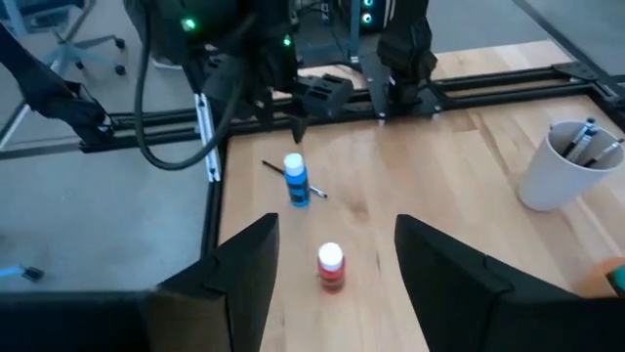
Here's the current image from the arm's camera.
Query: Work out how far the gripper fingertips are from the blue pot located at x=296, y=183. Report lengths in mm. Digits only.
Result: 356
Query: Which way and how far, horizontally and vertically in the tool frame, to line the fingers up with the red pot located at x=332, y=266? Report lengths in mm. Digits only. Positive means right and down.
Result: 14, 168
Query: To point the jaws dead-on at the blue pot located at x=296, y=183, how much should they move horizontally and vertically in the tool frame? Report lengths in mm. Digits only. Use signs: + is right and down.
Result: -32, 121
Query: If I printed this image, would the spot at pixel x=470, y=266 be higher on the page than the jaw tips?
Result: no
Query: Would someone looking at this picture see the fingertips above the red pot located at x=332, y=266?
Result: yes
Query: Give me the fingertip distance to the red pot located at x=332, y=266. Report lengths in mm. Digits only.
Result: 264
